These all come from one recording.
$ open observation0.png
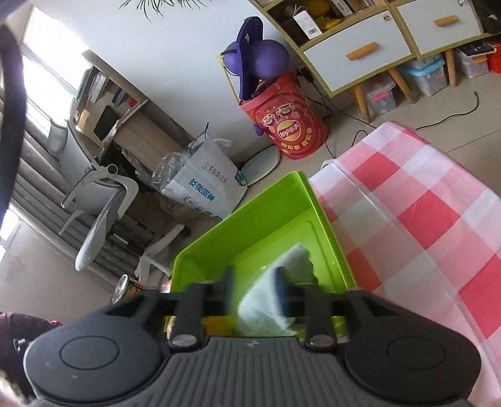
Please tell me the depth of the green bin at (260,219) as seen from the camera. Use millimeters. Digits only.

339

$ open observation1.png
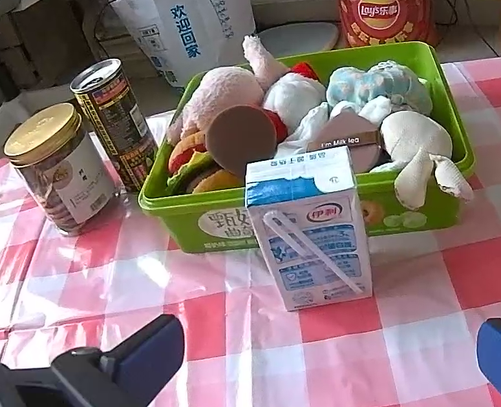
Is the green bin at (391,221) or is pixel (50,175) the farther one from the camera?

pixel (50,175)

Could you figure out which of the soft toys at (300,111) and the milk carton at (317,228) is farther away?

soft toys

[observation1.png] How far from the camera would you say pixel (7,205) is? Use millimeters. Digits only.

561

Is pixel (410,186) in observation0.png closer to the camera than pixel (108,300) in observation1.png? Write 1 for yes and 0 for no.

1

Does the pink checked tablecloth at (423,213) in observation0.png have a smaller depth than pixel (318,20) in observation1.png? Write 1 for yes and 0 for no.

1

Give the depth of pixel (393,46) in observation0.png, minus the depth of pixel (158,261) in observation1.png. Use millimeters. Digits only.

106

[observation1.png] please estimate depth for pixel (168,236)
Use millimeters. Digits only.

428

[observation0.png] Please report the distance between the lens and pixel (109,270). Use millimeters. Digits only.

1400

